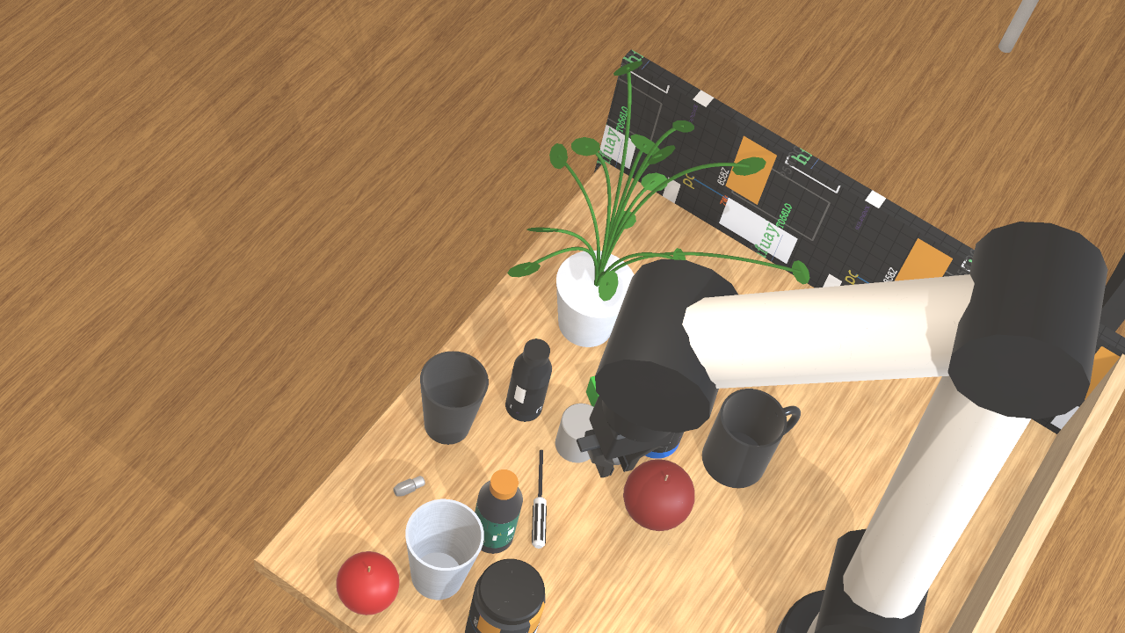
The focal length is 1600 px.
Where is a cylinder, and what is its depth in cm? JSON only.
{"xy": [573, 431], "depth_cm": 183.5}
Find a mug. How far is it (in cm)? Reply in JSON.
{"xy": [751, 427], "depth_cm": 191.1}
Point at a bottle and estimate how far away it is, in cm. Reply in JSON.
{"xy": [499, 510], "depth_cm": 171.9}
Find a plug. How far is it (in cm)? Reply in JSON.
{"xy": [409, 486], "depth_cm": 181.4}
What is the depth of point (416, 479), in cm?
182.1
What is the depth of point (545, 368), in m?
1.820
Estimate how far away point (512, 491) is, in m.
1.701
